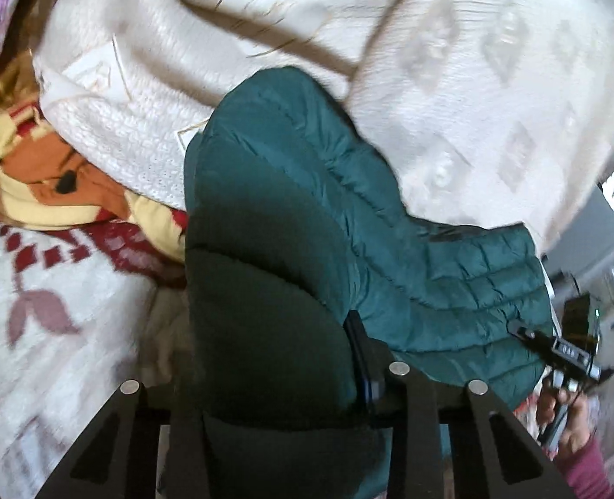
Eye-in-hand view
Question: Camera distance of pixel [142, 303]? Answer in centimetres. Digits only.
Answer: 17.6

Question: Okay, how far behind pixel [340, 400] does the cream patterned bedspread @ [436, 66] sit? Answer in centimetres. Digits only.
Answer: 18.0

